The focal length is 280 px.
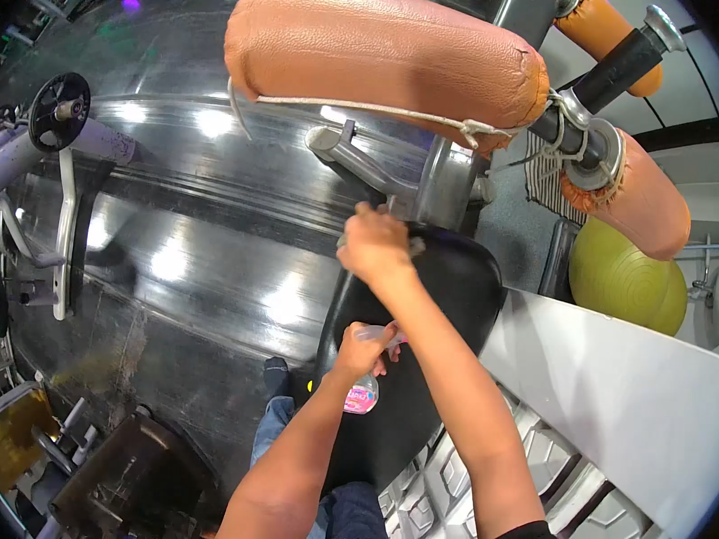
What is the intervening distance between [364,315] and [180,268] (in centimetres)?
80.0

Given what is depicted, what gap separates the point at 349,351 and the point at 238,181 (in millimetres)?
767

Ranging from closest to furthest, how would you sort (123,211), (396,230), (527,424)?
(396,230), (527,424), (123,211)

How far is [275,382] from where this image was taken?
930mm

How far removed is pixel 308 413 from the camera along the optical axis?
0.282 m

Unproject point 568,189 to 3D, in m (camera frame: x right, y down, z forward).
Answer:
(0.250, -0.097, 0.249)

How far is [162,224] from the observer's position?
2.756 feet

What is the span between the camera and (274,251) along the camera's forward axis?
93.1 cm

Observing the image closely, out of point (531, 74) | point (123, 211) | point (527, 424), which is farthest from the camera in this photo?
point (123, 211)

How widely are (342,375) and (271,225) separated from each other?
0.671 m

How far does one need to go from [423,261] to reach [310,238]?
21.89 inches

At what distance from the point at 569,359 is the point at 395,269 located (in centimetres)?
27.3

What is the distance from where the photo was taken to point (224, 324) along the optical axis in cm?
91.6

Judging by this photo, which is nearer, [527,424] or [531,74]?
[531,74]

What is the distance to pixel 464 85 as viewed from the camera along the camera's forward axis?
14.8 centimetres

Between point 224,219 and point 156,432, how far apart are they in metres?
1.065

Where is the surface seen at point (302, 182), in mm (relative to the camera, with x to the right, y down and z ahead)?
(-194, -299, 902)

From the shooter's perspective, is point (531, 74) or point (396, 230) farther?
point (396, 230)

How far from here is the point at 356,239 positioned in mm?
340

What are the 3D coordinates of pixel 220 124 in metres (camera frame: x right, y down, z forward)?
(-0.530, -0.566, 0.858)

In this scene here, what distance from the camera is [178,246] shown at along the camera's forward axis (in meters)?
0.850

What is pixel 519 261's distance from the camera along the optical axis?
39.51 inches

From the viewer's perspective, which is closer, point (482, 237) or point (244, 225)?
point (244, 225)
